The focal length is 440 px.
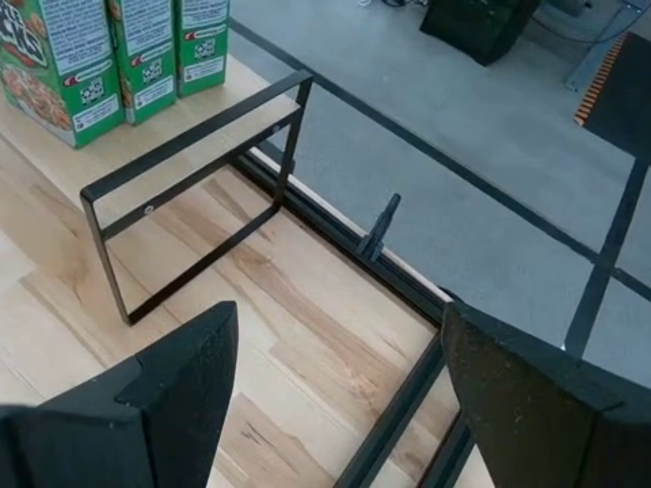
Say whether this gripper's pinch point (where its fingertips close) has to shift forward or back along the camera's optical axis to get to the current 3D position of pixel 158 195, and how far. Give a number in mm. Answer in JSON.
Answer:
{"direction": "forward", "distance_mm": 182}

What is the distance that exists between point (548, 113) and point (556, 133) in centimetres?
15.9

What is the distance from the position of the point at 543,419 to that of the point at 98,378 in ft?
0.227

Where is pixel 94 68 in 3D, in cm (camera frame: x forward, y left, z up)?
(26.5, 14.4, 10.9)

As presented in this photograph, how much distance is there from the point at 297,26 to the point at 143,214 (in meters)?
2.270

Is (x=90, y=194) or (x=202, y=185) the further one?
(x=202, y=185)

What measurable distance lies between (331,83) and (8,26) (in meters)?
1.933

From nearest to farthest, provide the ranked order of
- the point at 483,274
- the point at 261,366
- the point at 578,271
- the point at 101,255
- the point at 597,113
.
the point at 101,255 < the point at 261,366 < the point at 483,274 < the point at 578,271 < the point at 597,113

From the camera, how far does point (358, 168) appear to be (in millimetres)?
1777

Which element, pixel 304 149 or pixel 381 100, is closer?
pixel 304 149

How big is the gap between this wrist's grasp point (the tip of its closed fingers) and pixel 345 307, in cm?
33.6

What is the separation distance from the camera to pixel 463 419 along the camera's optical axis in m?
0.394

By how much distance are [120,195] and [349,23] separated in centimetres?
245.2

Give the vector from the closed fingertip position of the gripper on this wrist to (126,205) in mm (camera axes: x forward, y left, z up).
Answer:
(163, 131, 44)

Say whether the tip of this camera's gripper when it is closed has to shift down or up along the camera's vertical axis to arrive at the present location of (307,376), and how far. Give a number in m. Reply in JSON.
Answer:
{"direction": "down", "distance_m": 0.099}

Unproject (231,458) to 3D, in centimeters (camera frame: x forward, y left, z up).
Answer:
(34.0, 7.4, -16.9)

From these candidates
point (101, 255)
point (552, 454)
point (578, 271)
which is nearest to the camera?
point (552, 454)

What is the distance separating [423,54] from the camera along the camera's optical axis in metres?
2.400

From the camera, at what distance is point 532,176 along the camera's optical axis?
6.632 feet

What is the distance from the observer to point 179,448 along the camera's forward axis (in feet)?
0.229

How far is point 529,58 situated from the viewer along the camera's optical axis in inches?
104.29

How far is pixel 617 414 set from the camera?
0.058 m

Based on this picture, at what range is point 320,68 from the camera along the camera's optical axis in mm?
2110

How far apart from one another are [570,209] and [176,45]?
2.011m

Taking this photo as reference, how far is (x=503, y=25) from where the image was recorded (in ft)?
7.615

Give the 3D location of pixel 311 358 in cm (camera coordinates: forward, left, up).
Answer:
(40.3, 1.4, -10.5)
